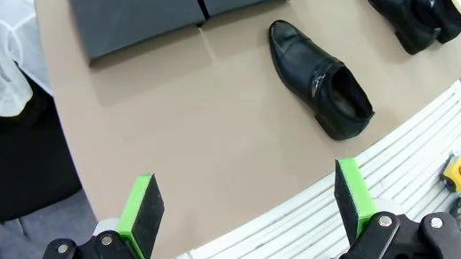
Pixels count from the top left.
Q: If a hook dragged the shoe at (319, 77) horizontally until it lined up with the picture's centre, would it move right or left?
Options: left | right
A: left
Q: Suppose a camera move to centre the shoe is too small. Which side of centre will the shoe still be on, right or left?
Options: left | right
A: right
